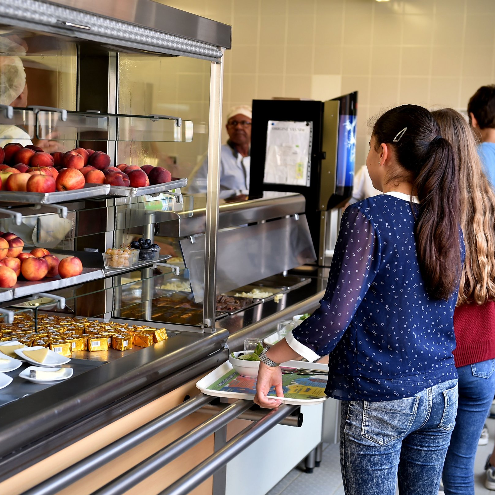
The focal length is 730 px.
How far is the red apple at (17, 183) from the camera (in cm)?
185.3
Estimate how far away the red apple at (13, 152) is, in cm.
212.9
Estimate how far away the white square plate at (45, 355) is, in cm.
205.3
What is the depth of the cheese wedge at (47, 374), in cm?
193.0
